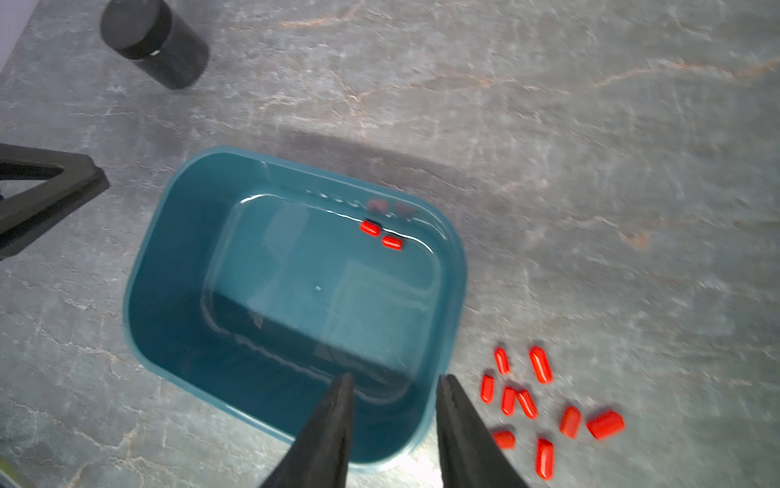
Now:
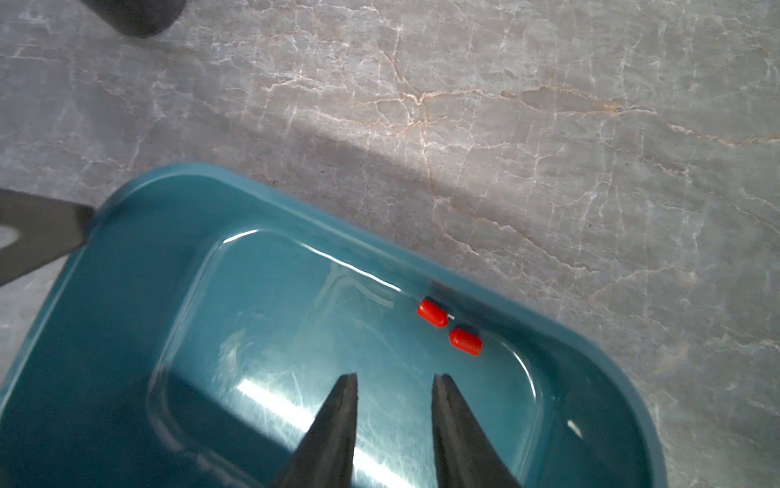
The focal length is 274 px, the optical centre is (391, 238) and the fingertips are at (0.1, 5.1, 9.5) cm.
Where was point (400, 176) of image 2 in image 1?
[349, 148]
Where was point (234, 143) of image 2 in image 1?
[244, 145]
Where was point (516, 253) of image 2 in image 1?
[427, 186]
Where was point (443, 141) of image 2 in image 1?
[375, 122]
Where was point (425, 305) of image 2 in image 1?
[365, 223]
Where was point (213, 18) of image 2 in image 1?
[225, 69]
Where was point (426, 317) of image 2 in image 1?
[366, 231]
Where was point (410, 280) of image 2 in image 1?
[354, 208]
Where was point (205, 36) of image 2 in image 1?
[221, 81]
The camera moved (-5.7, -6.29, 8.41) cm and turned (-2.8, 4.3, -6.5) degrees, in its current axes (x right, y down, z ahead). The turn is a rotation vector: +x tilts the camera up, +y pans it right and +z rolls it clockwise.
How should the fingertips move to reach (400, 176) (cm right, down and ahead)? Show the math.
Same point in image 1: (349, 148)
Lens distortion: small
Corrected for the turn = (349, 148) rotated by (2.8, -4.3, 6.5) degrees = (338, 126)
Parallax in x = 338 - 400 = -62 px
Pixels from centre = 338 - 391 = -53 px
Depth = (focal length * move right - pixels from centre * move ahead) / parallax = (274 * (-5.7) - (-53) * 8.41) / (-62) = (-1561.8 - (-445.73)) / (-62) = -1116.07 / (-62) = 18.0 cm
Right of the camera ~ 0.6 cm
Down from the camera ~ -3.8 cm
Offset = (right, down, depth) - fingertips = (0.6, -3.8, 18.0) - (0.1, 5.1, 9.5) = (0.5, -8.9, 8.5) cm
Between the fingers? no
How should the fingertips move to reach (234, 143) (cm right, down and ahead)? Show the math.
Same point in image 1: (244, 145)
Lens distortion: small, but non-square pixels can throw off triangulation
Depth ~ 18.7 cm
Right of the camera ~ -10.7 cm
Down from the camera ~ -6.0 cm
Offset = (right, down, depth) - fingertips = (-10.7, -6.0, 18.7) - (0.1, 5.1, 9.5) = (-10.8, -11.1, 9.2) cm
Between the fingers? no
